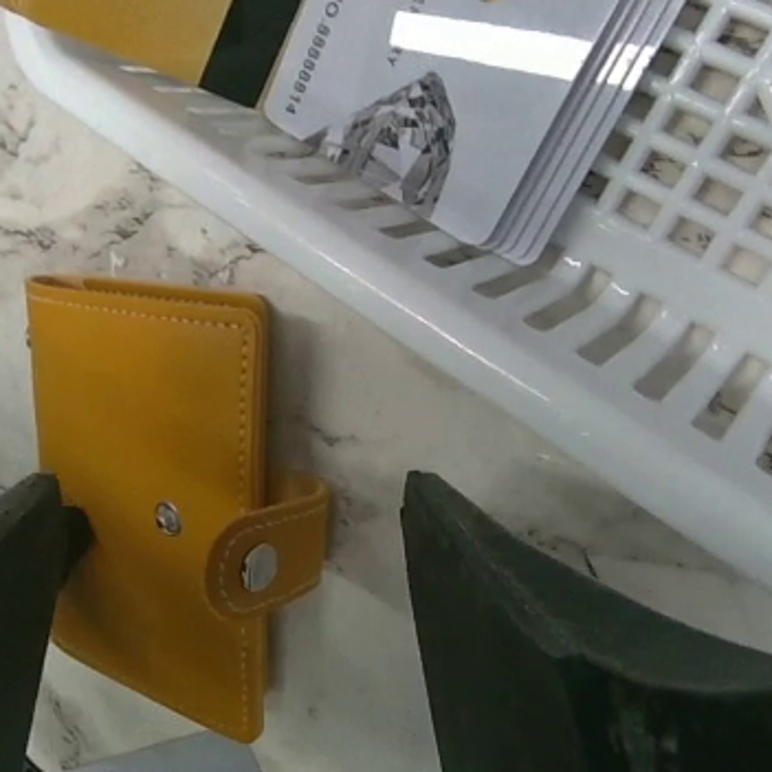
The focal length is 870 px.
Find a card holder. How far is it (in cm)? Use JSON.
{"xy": [148, 368], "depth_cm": 19.5}
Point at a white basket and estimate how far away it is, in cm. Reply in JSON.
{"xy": [740, 339], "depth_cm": 14.0}
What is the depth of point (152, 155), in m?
0.152
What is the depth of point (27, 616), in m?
0.113
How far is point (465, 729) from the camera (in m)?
0.093
